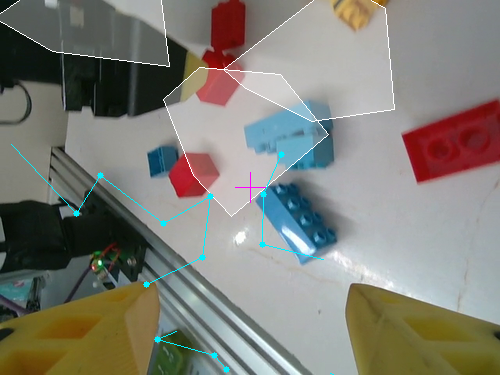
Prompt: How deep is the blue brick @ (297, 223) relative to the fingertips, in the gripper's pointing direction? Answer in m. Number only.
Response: 0.121

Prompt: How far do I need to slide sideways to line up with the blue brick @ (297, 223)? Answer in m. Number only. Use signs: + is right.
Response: +0.033

